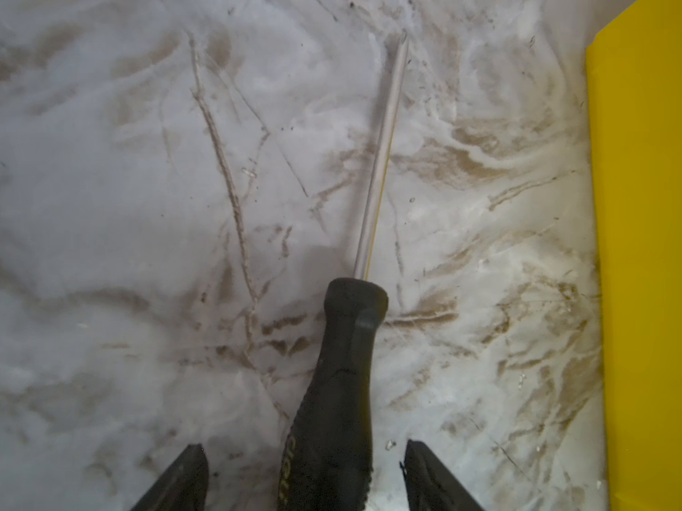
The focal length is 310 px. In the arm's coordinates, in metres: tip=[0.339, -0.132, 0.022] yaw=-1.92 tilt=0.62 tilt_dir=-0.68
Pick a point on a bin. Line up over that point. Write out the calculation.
Bin: at (672, 238)
Where the gripper would land: (305, 462)
Error right in the image ≈ 0.138 m
Error up in the image ≈ 0.069 m
Image right, in the arm's axes = (cos(yaw), sin(yaw)) = (cos(-1.92), sin(-1.92)) = (-0.342, -0.940)
Image up, in the arm's axes = (-sin(yaw), cos(yaw)) = (0.940, -0.342)
Move = error right × image right + error up × image up = 0.138 × (-0.342, -0.940) + 0.069 × (0.940, -0.342) = (0.018, -0.153) m
Target = tip + move = (0.339, -0.132) + (0.018, -0.153) = (0.357, -0.285) m
Distance to move = √(0.018² + (-0.153)²) = 0.154 m
Already lined up (within 0.02 m)? 0.154 ≥ 0.02, so no
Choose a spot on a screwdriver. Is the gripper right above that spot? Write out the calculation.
Screwdriver: at (342, 379)
Where the gripper would land: (305, 462)
Error right in the image ≈ 0.009 m
Error up in the image ≈ 0.025 m
Image right, in the arm's axes = (cos(yaw), sin(yaw)) = (cos(-1.92), sin(-1.92)) = (-0.342, -0.940)
Image up, in the arm's axes = (-sin(yaw), cos(yaw)) = (0.940, -0.342)
Move = error right × image right + error up × image up = 0.009 × (-0.342, -0.940) + 0.025 × (0.940, -0.342) = (0.020, -0.017) m
Target = tip + move = (0.339, -0.132) + (0.020, -0.017) = (0.359, -0.149) m
Distance to move = √(0.020² + (-0.017)²) = 0.026 m
Lined up (within 0.02 m)? 0.026 ≥ 0.02, so no
